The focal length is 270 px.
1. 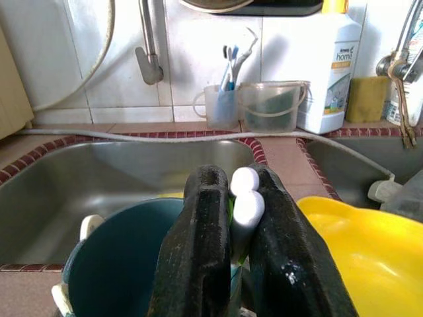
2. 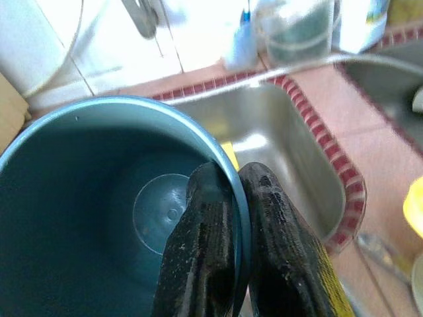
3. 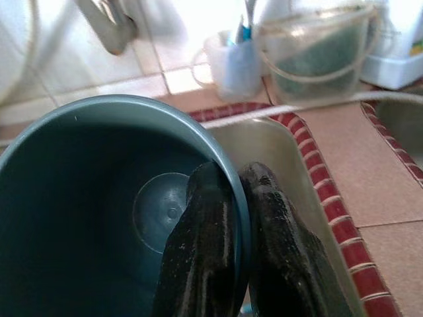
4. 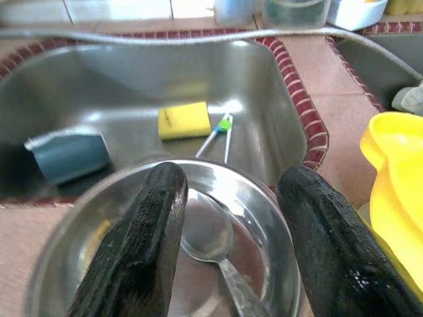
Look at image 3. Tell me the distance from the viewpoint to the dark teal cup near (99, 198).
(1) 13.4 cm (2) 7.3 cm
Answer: 1
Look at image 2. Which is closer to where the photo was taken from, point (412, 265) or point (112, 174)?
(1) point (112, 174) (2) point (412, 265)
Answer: 1
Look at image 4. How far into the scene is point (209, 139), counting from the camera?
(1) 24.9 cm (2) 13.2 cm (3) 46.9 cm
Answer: 3
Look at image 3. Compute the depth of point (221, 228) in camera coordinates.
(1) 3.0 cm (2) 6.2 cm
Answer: 2
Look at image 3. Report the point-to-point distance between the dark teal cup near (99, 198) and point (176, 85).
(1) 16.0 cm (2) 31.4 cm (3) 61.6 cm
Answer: 2
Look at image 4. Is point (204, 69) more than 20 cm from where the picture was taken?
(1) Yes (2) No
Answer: 1
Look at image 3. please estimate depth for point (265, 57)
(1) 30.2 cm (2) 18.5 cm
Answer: 1
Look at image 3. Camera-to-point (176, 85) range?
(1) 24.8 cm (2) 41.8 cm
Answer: 2
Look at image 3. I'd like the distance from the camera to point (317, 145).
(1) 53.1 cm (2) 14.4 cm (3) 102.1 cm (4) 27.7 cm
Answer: 4
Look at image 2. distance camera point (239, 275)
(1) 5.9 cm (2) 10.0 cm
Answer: 1
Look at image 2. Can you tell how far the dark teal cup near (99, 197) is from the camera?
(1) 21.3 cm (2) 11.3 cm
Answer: 2
